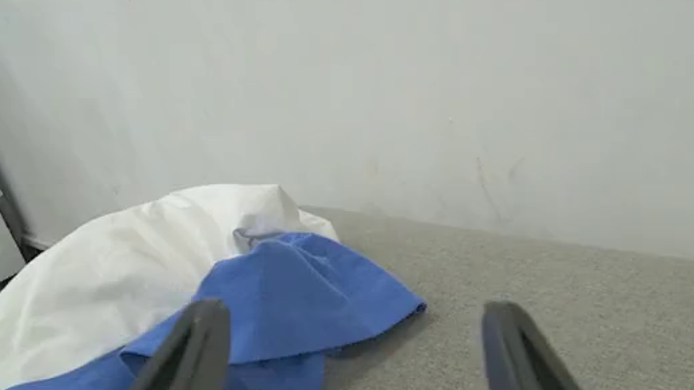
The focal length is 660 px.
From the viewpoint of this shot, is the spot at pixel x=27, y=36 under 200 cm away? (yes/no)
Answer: Yes.
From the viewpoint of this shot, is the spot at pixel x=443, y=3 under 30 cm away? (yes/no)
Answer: No.
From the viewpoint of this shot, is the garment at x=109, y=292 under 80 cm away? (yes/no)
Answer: Yes.
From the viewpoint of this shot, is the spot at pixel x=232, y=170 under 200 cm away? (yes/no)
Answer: Yes.
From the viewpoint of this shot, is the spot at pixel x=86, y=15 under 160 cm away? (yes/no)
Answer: Yes.
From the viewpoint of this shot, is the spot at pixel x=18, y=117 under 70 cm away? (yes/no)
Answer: No.
